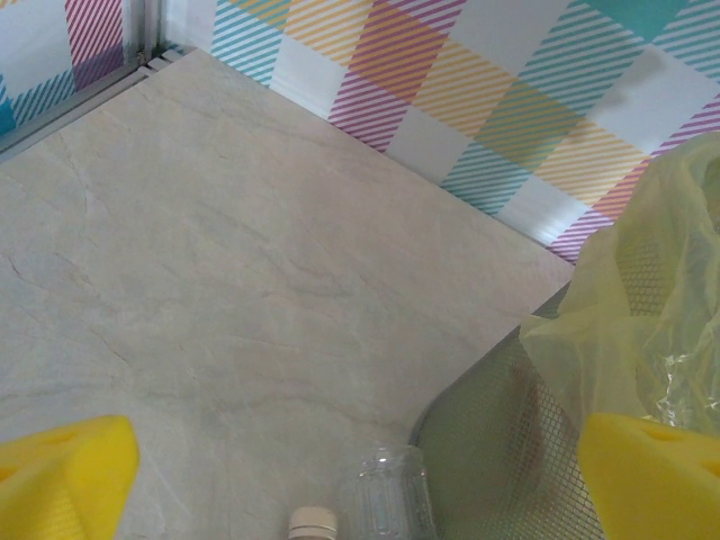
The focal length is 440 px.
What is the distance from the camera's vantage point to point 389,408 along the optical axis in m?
0.384

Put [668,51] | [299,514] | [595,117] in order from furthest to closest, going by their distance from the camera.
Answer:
[595,117] → [668,51] → [299,514]

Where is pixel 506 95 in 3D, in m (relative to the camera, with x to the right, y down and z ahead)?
(0.173, -0.199, 0.495)

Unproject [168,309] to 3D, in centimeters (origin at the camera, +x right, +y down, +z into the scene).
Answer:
(-15.2, 3.2, 36.1)

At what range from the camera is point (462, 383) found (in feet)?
1.110

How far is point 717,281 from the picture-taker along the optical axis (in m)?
0.134

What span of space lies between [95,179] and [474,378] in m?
0.374

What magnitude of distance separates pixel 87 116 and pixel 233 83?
18.3 cm

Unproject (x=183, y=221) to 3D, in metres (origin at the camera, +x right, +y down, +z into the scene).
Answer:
(-0.160, -0.048, 0.416)

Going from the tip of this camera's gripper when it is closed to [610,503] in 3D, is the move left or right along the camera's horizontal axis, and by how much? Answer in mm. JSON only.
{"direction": "right", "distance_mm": 48}

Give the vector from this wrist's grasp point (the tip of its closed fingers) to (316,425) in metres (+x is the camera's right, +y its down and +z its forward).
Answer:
(-0.030, 0.088, 0.260)

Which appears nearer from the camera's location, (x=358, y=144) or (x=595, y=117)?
(x=595, y=117)

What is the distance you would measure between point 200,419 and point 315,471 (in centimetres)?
9.4

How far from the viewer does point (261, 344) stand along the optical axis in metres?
0.374

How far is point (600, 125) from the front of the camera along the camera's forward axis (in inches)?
19.15

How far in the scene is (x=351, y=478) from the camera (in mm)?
338

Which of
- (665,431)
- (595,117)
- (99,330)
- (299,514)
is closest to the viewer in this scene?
(665,431)

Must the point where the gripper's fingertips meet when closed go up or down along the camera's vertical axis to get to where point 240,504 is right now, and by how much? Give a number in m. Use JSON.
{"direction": "down", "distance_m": 0.125}

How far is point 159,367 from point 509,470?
25.3 cm

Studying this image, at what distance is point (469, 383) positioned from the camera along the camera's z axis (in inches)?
12.51

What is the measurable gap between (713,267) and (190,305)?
343mm

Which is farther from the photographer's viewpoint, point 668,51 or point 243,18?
point 243,18

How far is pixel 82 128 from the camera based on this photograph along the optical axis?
433 millimetres

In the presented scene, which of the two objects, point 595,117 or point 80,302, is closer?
point 80,302

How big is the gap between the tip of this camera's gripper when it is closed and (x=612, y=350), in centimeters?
11.3

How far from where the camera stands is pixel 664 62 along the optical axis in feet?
1.407

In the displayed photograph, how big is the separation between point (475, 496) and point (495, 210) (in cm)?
41.7
